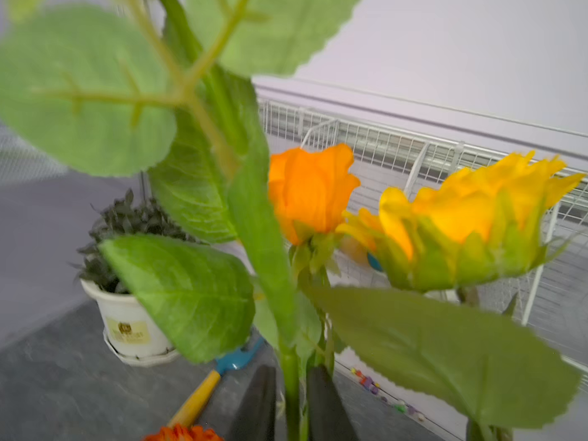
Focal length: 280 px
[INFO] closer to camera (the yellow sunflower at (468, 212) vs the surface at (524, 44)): The yellow sunflower at (468, 212)
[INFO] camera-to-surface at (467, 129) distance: 0.327 meters
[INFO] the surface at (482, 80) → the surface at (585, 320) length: 0.282 meters
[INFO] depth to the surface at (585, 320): 0.331 meters
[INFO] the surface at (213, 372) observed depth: 0.452 meters
